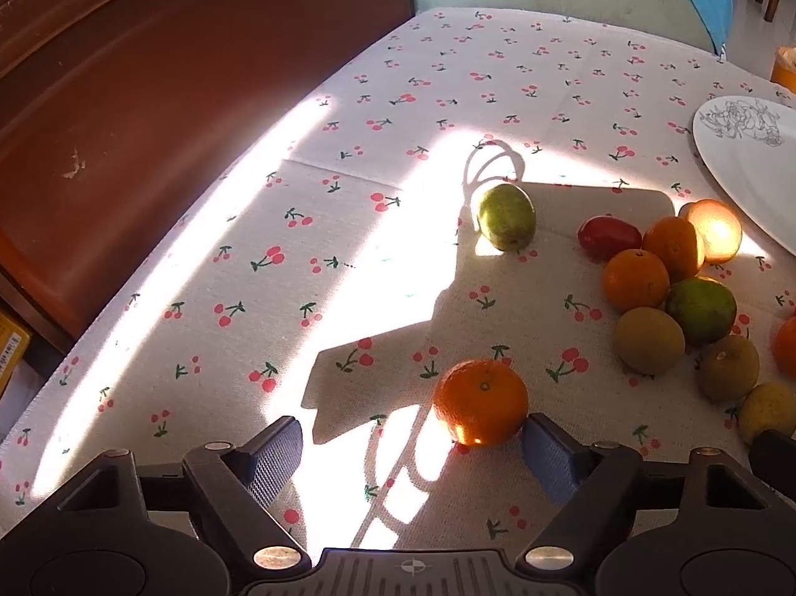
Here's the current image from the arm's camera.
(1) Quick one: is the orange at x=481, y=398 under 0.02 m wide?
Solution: no
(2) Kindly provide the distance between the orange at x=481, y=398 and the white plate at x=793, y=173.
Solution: The Euclidean distance from the orange at x=481, y=398 to the white plate at x=793, y=173 measures 28.8 cm.
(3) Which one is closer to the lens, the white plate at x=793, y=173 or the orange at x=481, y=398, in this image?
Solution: In this photo, of the white plate at x=793, y=173 and the orange at x=481, y=398, the one closer to the camera is the orange.
